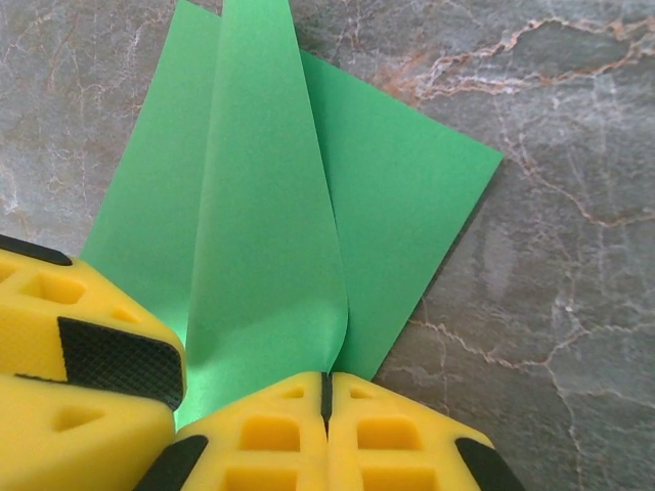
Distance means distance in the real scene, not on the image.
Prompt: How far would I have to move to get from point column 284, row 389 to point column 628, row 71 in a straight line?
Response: approximately 8.2 centimetres

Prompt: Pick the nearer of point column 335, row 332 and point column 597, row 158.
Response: point column 597, row 158

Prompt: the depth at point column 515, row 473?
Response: approximately 7.7 centimetres

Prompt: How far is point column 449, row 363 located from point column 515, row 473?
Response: approximately 2.4 centimetres

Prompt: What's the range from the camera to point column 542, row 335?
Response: approximately 7.2 centimetres

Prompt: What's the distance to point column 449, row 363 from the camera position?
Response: approximately 8.1 centimetres

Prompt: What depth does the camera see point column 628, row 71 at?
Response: approximately 6.3 centimetres

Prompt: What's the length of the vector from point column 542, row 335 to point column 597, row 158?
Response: approximately 3.2 centimetres

